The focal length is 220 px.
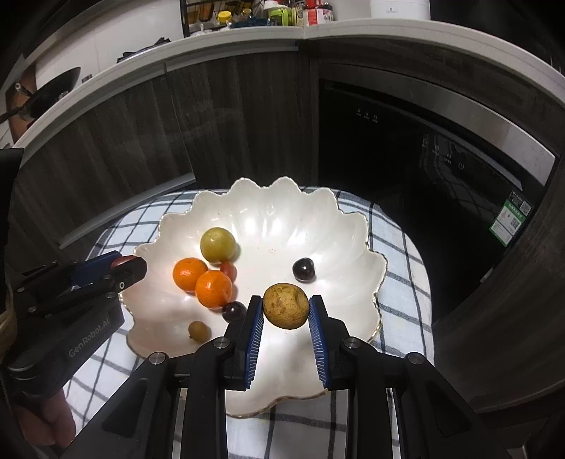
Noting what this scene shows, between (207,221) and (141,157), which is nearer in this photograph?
(207,221)

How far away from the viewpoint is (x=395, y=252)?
0.28m

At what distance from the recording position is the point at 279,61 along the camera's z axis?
0.44m

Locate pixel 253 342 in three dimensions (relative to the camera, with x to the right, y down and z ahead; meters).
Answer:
(-0.014, 0.041, 0.084)

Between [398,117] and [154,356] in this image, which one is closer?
[154,356]

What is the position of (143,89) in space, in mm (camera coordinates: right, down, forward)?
(-348, -377, 343)

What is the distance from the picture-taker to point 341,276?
9.42 inches

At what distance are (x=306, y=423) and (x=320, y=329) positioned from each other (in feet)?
0.49

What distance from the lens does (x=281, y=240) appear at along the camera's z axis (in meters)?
0.30

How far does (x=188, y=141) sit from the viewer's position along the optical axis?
0.51 m

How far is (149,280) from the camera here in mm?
229

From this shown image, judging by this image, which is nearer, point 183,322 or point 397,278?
point 183,322

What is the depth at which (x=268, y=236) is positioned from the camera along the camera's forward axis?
0.30m

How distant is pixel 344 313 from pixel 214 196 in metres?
0.23

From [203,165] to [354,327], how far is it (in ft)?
1.93

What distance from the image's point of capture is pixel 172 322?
0.22 metres

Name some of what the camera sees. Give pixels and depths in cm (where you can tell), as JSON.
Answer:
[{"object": "dark pan", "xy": [45, 94]}, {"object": "curved counter", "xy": [247, 39]}, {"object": "brown speckled round fruit", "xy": [286, 306], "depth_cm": 10.8}]

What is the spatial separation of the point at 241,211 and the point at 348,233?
0.15 m
